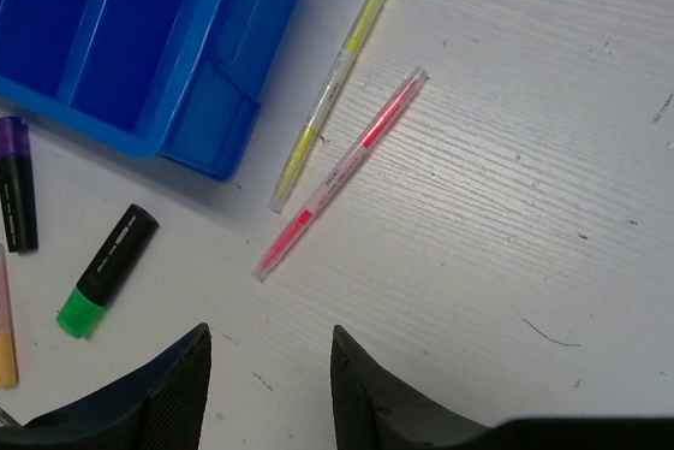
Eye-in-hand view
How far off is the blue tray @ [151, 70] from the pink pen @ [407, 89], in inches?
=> Close to 6.8 inches.
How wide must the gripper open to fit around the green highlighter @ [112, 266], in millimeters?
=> Probably around 25 millimeters.
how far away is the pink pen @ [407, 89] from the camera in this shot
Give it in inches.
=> Around 10.2 inches.
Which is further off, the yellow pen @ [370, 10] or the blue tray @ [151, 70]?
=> Looks like the blue tray.
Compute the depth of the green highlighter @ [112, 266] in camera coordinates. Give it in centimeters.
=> Roughly 32.6 centimeters.
